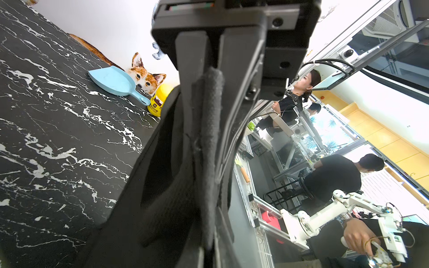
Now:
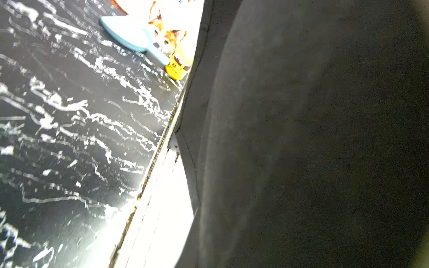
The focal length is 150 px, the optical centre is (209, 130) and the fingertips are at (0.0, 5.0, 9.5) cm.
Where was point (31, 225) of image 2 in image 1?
out of view
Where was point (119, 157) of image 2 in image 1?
[104, 196]
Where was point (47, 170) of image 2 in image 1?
[38, 217]
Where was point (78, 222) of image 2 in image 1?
[66, 262]
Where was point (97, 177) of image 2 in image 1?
[83, 217]
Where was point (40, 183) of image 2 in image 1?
[32, 229]
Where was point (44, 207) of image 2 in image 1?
[35, 251]
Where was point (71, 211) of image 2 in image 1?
[60, 253]
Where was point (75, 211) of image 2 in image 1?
[63, 252]
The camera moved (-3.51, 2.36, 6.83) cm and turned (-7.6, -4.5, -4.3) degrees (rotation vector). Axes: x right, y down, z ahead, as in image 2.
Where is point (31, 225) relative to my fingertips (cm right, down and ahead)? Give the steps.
Match in image 1: out of view, so can't triangulate
Depth by eye ≈ 18.9 cm
Right of the camera ≈ -22.5 cm
Down from the camera ≈ 11.3 cm
From the fingertips = (right, down, depth) - fingertips = (-22.5, 11.3, 18.9) - (0.0, 5.0, 9.5) = (-22.5, 6.3, 9.4) cm
Between the fingers? no
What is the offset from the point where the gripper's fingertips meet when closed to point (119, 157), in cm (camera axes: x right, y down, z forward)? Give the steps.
Match in image 1: (104, 196)
Lens distortion: small
Without the rotation = (104, 196) rotated by (7.6, 4.5, 4.3) degrees = (121, 164)
Shift in y = 164 - 157 = 7 px, too small to triangulate
Depth by eye ≈ 29.7 cm
Right of the camera ≈ -17.9 cm
Down from the camera ≈ 5.1 cm
From the fingertips = (right, down, depth) - fingertips = (-17.9, 5.1, 29.7) - (0.0, 5.0, 9.5) = (-17.9, 0.1, 20.2) cm
Between the fingers? no
